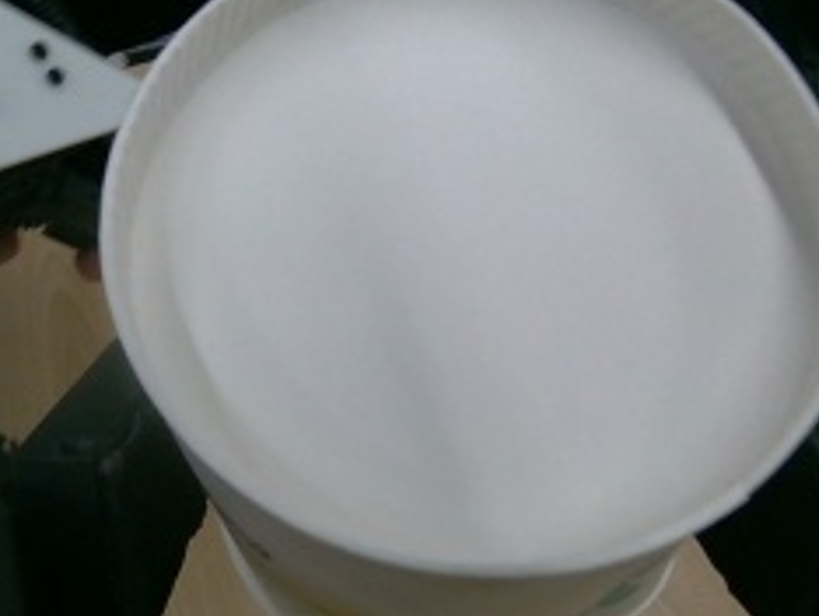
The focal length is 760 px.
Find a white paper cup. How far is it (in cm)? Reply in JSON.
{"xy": [484, 243], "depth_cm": 7.6}
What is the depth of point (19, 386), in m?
0.377
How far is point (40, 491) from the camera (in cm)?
7.0
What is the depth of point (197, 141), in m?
0.080
